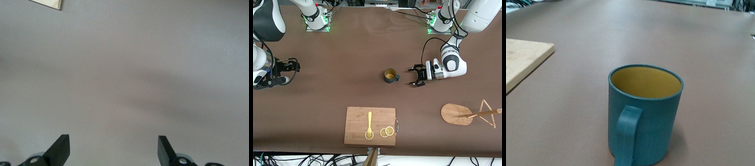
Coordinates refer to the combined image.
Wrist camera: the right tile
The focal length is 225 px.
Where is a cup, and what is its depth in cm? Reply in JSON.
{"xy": [645, 115], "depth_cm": 21.5}
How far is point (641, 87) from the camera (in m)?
0.279
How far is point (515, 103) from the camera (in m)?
0.339
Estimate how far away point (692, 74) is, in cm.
49.7
